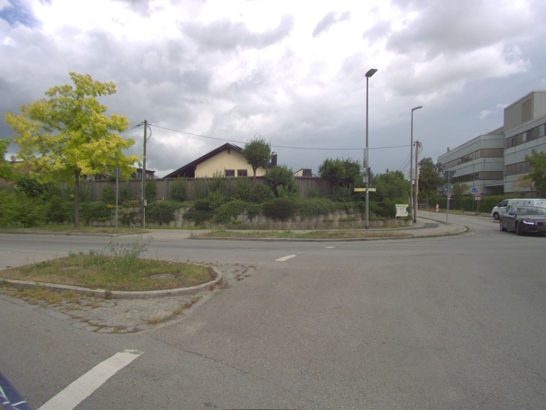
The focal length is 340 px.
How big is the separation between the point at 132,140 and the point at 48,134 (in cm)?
352

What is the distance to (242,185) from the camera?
2151cm

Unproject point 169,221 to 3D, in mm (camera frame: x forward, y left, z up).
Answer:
(20762, 6390, -962)

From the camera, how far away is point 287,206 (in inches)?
749

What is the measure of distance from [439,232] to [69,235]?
16660mm

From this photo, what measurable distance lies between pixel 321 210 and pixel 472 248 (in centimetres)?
959

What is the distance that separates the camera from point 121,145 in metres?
15.1

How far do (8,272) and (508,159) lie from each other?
66609 millimetres

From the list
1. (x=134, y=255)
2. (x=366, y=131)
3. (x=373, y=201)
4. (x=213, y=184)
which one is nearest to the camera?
(x=134, y=255)

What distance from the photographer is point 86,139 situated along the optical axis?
1592 centimetres

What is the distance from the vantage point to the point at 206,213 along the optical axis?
20336mm

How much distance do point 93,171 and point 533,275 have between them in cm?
1520

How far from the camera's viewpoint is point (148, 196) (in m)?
22.9

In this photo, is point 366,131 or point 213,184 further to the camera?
point 213,184

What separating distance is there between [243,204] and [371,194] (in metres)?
7.70

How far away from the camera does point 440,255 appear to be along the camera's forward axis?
29.6 feet

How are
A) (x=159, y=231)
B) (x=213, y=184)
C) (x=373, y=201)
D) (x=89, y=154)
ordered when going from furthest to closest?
(x=213, y=184) > (x=373, y=201) > (x=159, y=231) > (x=89, y=154)

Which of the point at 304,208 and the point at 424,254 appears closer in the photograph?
the point at 424,254

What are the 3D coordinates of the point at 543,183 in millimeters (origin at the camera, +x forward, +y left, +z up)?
(32912, -25424, 1978)

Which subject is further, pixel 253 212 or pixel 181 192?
pixel 181 192

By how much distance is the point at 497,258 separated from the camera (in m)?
8.59

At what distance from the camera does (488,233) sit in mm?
17237

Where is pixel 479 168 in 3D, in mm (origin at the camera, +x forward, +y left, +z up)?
(69269, -41173, 6987)
